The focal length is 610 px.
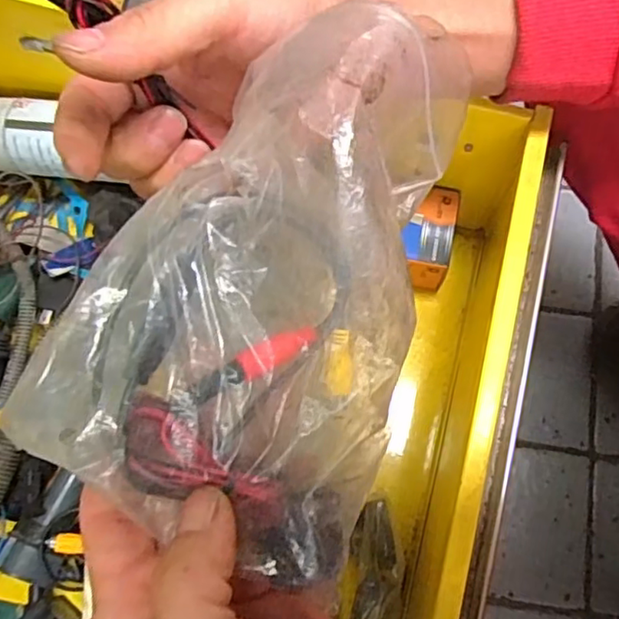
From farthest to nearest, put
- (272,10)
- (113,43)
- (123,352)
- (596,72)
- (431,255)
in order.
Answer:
(431,255), (596,72), (272,10), (113,43), (123,352)

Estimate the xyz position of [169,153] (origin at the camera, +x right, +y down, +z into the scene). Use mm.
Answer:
(-61, -68, 274)

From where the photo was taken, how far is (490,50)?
294mm

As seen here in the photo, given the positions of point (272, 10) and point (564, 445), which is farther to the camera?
point (564, 445)

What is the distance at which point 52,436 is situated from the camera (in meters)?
0.183

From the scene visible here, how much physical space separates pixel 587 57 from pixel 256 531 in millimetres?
264

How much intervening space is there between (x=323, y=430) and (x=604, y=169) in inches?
11.29

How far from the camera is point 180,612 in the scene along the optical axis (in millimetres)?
175

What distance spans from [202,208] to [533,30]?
18.8cm

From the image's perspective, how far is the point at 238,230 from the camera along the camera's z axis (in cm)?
21.5

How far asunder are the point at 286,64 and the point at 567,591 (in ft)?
1.975

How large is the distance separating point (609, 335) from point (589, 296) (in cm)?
6.3

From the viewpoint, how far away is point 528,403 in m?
0.658

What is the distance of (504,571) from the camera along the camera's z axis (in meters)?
0.612

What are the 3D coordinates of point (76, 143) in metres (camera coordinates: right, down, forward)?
(-0.092, -0.066, 0.250)

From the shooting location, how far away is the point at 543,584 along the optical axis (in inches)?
23.89

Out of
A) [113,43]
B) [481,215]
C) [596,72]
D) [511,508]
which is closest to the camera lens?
[113,43]

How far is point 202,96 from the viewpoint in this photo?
29.2cm

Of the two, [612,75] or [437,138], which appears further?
[612,75]

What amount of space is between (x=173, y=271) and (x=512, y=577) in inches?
21.81

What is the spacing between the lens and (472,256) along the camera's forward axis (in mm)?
476

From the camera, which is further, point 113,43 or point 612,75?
point 612,75

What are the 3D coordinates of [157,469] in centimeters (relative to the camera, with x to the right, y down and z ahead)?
(-4.9, 5.2, 20.1)
